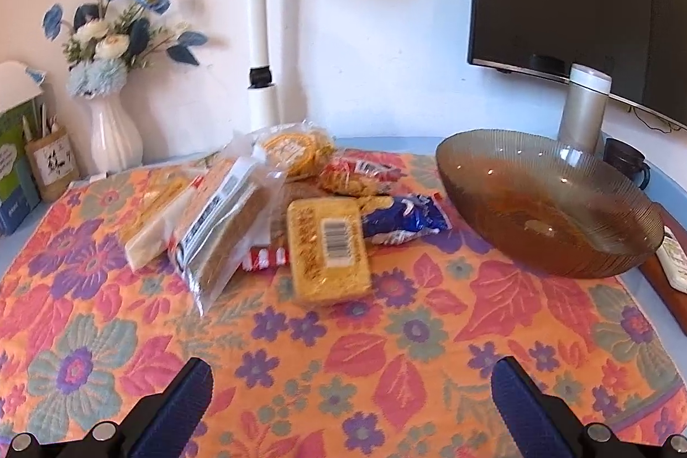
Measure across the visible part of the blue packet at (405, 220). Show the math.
True size: about 4.2 cm
Edge pixels: (404, 195), (406, 241)
Size in pixels = sqrt((406 - 404)^2 + (241 - 195)^2) = 46 px
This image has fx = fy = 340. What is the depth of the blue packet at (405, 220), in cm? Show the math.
Distance = focal length * true size / size in pixels = 340 * 4.2 / 46 = 31.0 cm
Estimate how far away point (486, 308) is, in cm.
25.6
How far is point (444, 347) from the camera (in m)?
0.23
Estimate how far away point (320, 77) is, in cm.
48.8
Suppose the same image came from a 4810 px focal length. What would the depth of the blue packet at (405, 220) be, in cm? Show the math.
Distance = focal length * true size / size in pixels = 4810 * 4.2 / 46 = 439.2 cm
